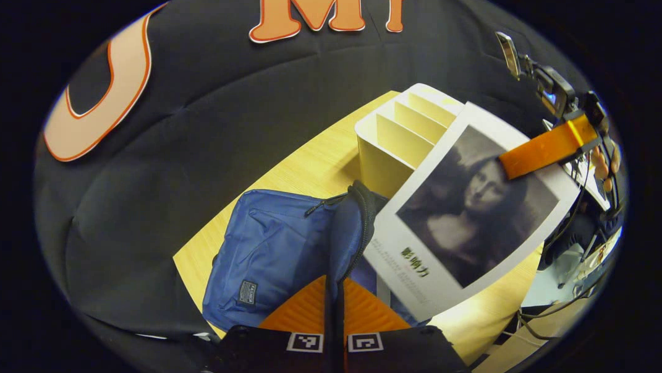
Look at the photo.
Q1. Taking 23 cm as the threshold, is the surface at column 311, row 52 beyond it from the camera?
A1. Yes.

